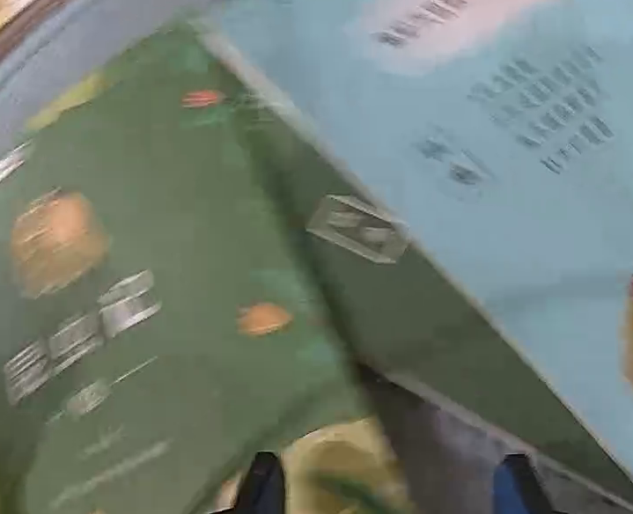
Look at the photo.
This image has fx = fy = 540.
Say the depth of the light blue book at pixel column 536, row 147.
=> around 137 mm
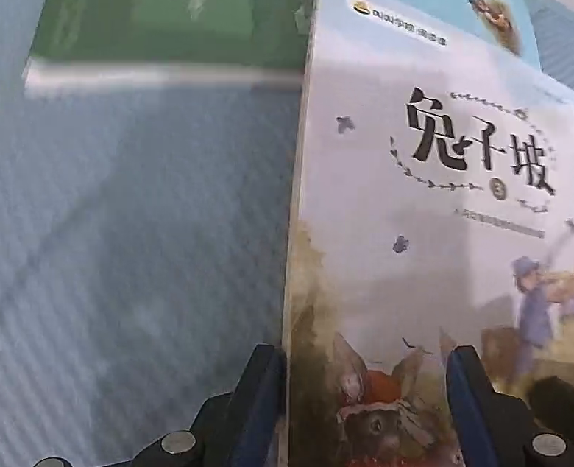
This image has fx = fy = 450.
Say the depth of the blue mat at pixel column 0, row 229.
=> around 119 mm
